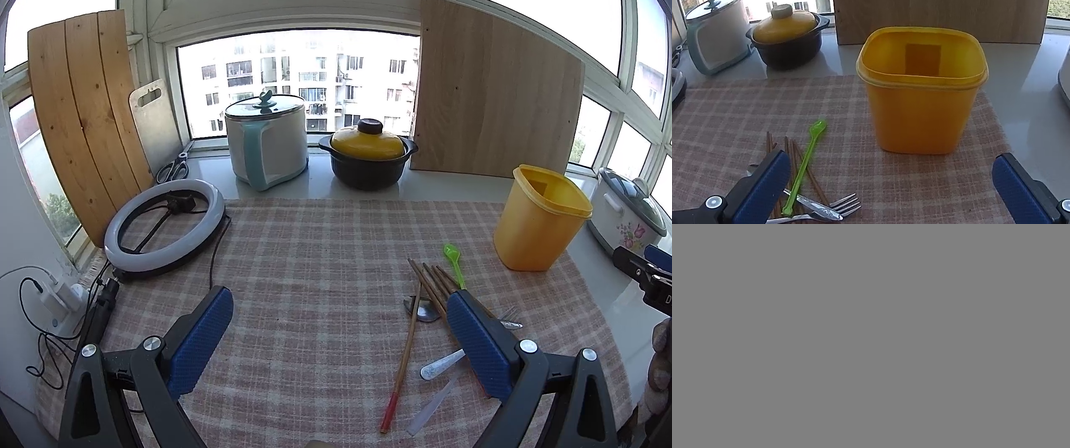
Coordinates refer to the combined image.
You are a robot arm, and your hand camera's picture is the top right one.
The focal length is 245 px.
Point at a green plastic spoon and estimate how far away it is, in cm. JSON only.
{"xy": [804, 168], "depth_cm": 29.7}
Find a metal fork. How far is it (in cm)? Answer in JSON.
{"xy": [845, 206], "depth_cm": 26.5}
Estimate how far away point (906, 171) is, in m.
0.308
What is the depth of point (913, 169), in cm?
30.9
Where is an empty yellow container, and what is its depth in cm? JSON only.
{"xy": [922, 98], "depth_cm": 24.7}
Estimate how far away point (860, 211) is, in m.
0.262
